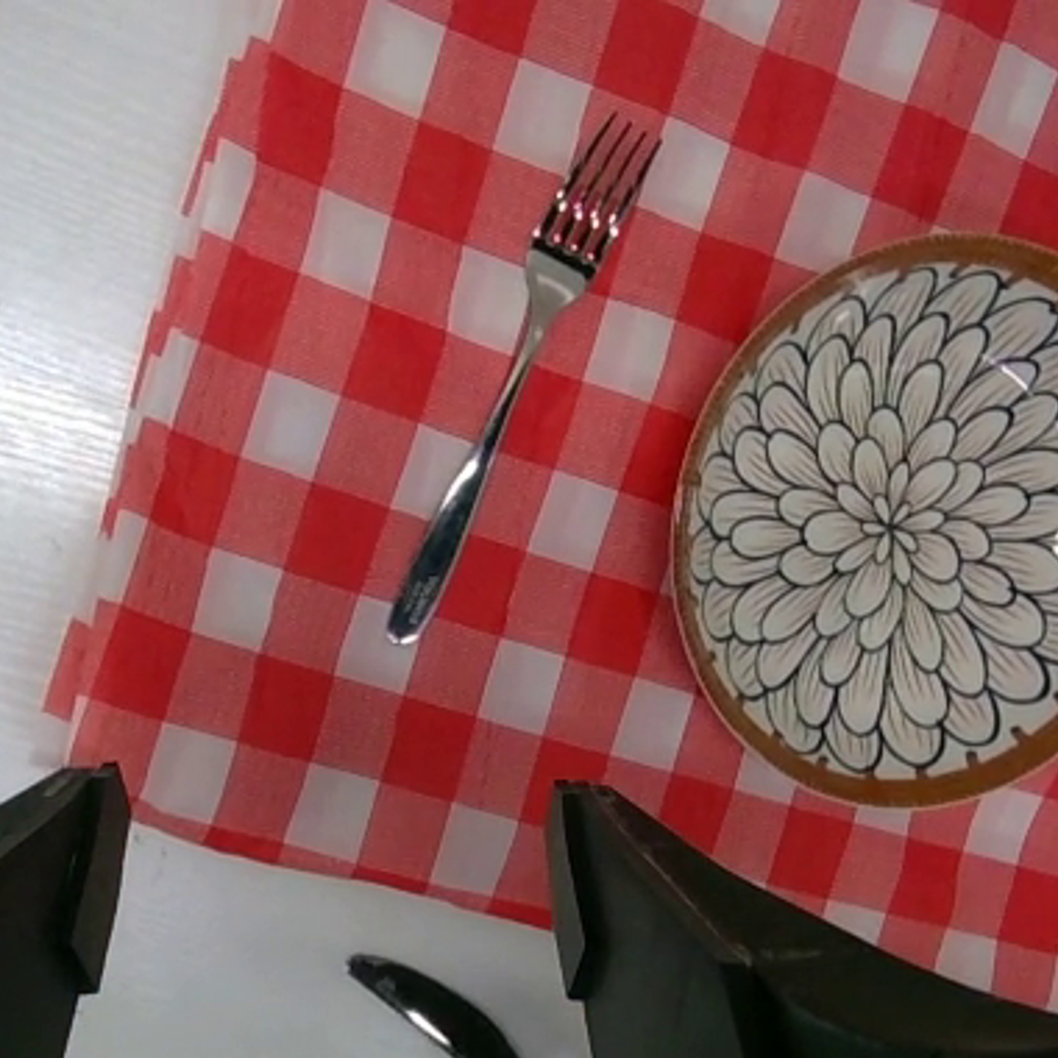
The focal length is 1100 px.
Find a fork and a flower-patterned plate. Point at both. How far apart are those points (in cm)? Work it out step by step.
Fork: pixel (580, 224), depth ≈ 38.0 cm
Flower-patterned plate: pixel (934, 502), depth ≈ 41.8 cm
Gap in the image plane ≈ 17.0 cm
Depth gap = 41.8 - 38.0 = 3.8 cm
Distance = sqrt(gap in the image plane^2 + depth gap^2) = sqrt(17.0^2 + 3.8^2) = 17.4 cm
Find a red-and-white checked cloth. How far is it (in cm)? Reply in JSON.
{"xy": [388, 151], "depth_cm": 36.5}
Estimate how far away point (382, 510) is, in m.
0.391
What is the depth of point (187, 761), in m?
0.385
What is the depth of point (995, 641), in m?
0.430
